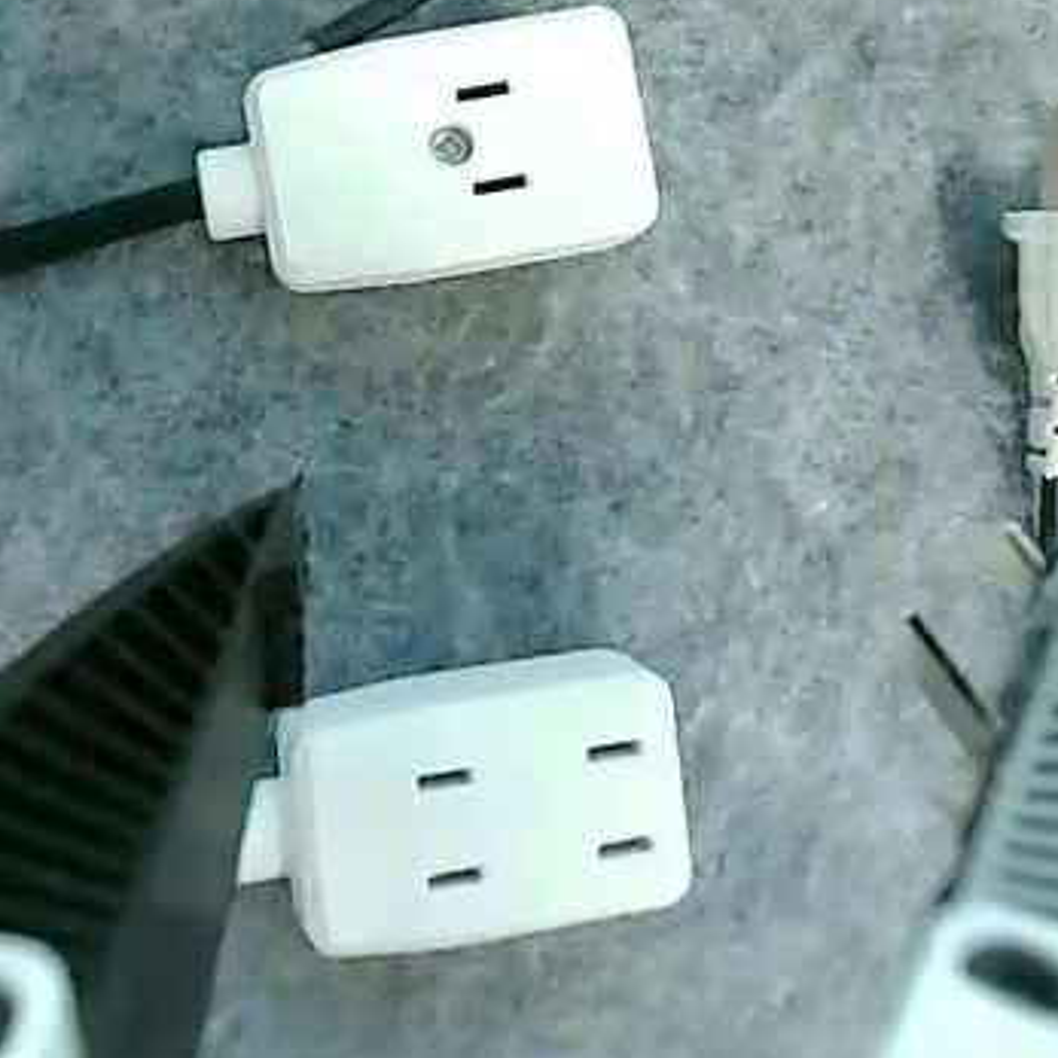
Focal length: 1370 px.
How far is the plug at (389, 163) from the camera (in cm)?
18.7
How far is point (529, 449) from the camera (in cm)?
20.6
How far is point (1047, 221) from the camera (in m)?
0.20
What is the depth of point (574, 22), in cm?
18.8
